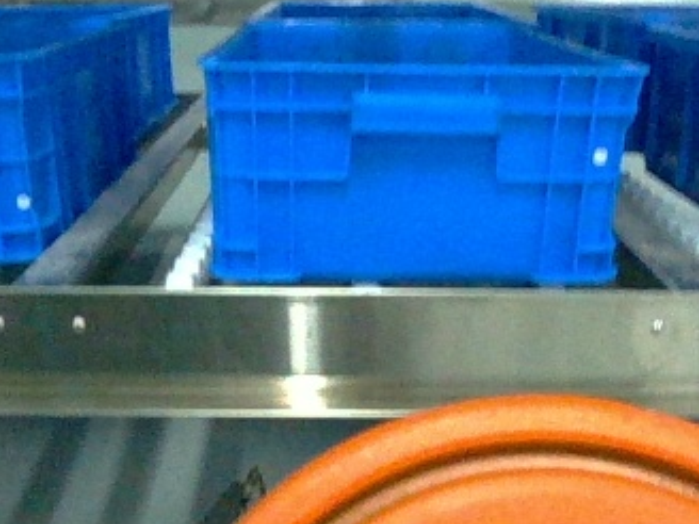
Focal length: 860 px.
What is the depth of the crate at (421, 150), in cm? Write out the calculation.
Physical span ~ 29.3 cm
Opposite edges: (212, 150), (616, 150)
Span in pixels = 616 - 212 = 404 px
Distance from the camera = focal length * physical span / span in pixels = 860 * 29.3 / 404 = 62.4 cm
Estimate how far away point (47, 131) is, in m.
0.688
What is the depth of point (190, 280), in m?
0.681
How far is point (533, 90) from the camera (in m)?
0.599
